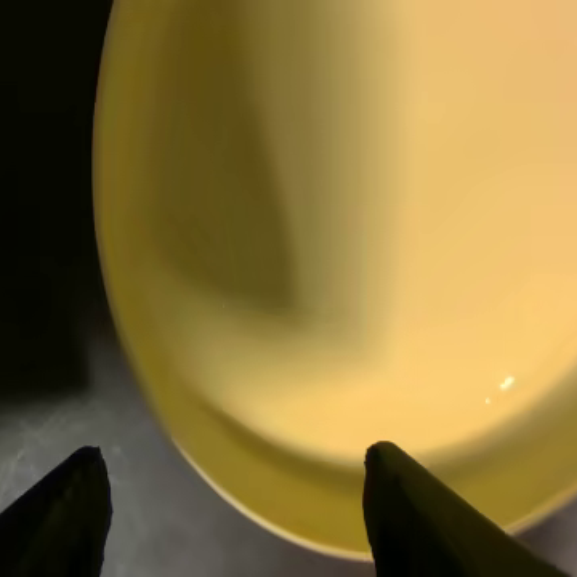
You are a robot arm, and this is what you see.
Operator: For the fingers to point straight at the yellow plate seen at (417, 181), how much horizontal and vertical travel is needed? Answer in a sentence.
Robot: It needs 4.6 cm right and 4.1 cm up.
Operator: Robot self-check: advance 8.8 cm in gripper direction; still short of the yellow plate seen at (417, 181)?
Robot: no
